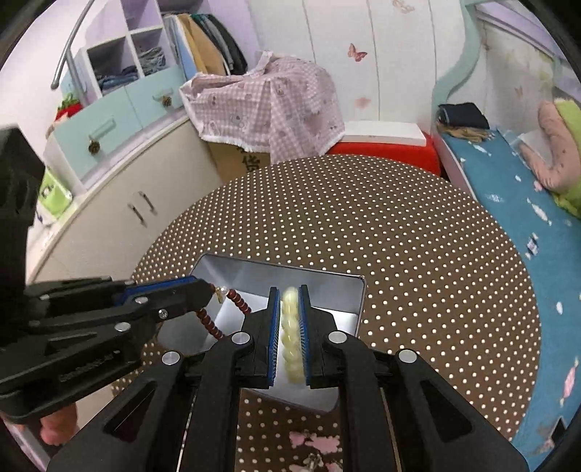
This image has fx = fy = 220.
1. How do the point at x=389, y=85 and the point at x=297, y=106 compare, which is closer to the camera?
The point at x=297, y=106
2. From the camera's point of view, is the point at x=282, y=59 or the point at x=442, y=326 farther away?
The point at x=282, y=59
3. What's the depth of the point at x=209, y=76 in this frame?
825 mm
